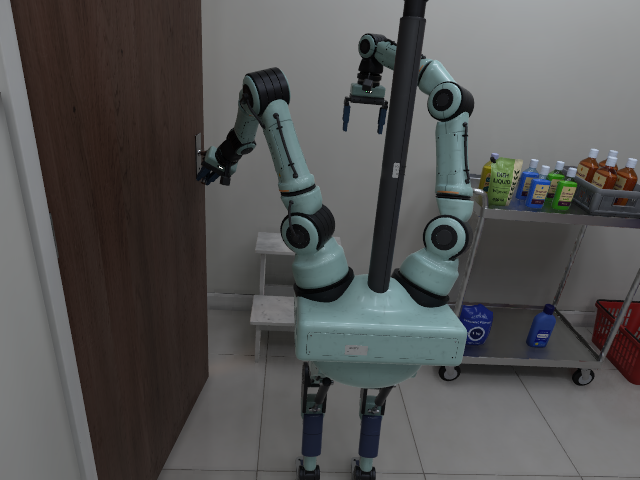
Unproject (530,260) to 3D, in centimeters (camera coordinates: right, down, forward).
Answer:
(111.9, 10.9, 240.2)

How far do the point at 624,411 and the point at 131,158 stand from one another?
2258 millimetres

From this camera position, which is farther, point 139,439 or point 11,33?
point 139,439

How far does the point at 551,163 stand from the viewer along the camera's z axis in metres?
2.167

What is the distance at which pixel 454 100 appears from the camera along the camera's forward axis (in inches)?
41.49

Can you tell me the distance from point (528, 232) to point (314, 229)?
5.572ft

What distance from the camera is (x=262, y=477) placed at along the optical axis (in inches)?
61.84

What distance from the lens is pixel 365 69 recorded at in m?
1.247

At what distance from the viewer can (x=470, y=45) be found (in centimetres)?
191.5

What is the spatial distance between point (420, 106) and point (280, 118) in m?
1.206

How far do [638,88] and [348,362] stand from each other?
193.1 cm

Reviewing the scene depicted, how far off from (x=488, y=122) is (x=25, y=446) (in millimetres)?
2021

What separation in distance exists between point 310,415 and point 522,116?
1.597 meters

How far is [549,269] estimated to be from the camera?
95.78 inches

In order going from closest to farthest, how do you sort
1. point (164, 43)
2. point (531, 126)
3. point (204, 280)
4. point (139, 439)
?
point (164, 43)
point (139, 439)
point (204, 280)
point (531, 126)

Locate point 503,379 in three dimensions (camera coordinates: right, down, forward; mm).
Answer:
(868, 660, 2138)

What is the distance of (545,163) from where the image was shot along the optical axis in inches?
85.26

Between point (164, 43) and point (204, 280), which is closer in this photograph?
point (164, 43)

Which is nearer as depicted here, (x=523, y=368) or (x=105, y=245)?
(x=105, y=245)

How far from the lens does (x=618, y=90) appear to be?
2.030 m

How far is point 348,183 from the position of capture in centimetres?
216.0

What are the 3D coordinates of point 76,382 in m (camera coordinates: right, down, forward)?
(-0.500, 0.293, 0.928)

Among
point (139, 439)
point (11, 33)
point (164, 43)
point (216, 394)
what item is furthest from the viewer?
point (216, 394)
